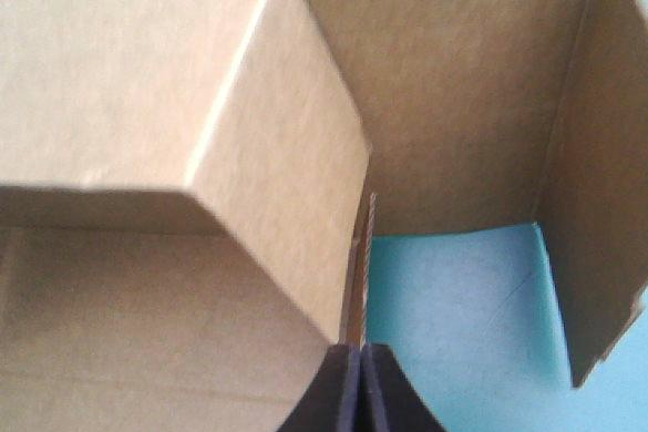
Query: How far is the cut brown cardboard box at (525, 105) in front of your fingers, counting only the gripper's forward direction?
Result: about 0.140 meters
Query: Relative to my fingertips, how far to the side is the cut brown cardboard box at (525, 105)?
Result: 0.073 meters to the right
Query: Give the up/down error between the gripper's forward axis and the cut brown cardboard box at (525, 105), measured in the wrist camera view.
Result: 0.044 meters up
